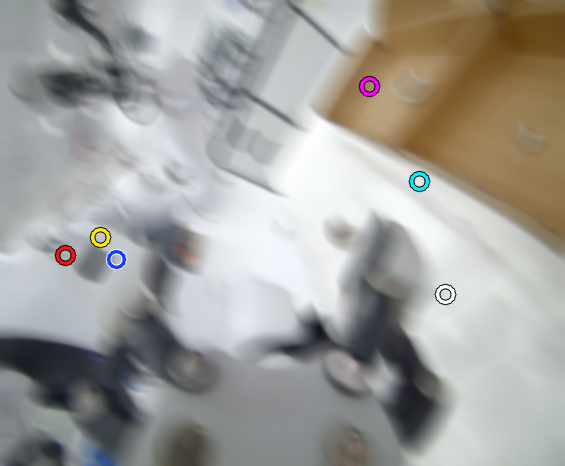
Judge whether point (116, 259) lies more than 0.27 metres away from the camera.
yes

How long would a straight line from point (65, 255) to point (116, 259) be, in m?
about 0.08 metres

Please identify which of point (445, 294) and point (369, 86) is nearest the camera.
point (445, 294)

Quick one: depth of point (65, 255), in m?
about 0.32 metres

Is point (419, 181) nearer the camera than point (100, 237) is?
yes

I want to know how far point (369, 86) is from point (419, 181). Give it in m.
about 0.34 metres

